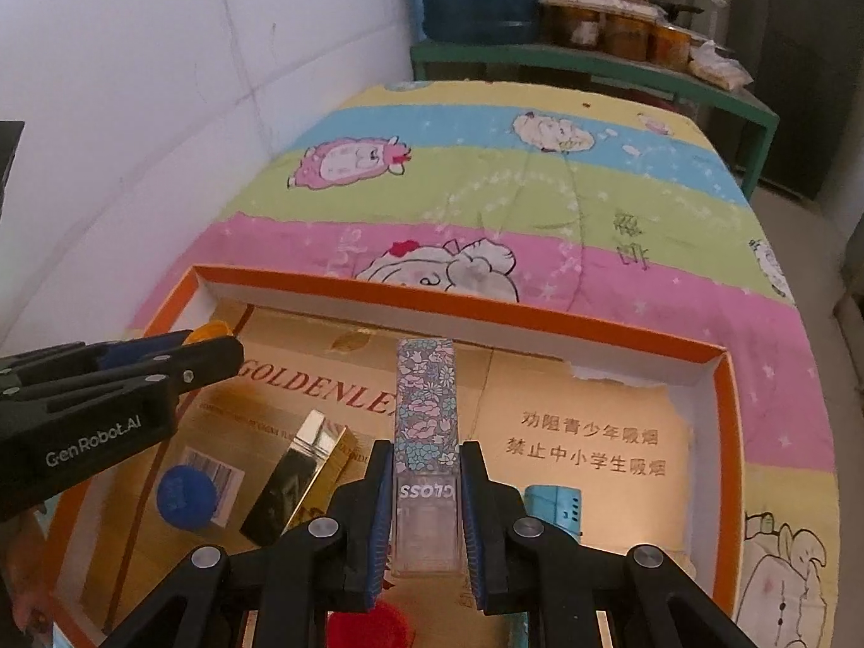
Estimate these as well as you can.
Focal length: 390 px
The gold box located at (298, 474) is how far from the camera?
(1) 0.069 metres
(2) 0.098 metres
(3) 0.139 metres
3

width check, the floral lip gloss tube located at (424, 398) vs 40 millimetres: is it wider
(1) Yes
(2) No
2

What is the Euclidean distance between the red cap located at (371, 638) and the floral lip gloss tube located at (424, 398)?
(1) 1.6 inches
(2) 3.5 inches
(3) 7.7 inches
2

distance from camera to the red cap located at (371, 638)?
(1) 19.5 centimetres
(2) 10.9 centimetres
2

